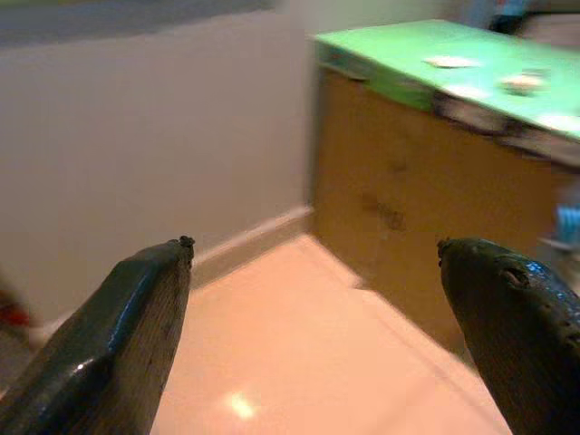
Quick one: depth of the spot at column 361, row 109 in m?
Depth: 0.775 meters.
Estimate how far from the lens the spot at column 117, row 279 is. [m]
Around 0.072 meters.
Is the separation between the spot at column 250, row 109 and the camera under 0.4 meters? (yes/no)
No.
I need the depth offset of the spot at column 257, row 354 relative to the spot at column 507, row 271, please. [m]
The spot at column 257, row 354 is 0.740 meters farther back.
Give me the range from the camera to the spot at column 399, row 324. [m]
Somewhere near 0.875 meters.
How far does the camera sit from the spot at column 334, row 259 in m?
1.023 meters.
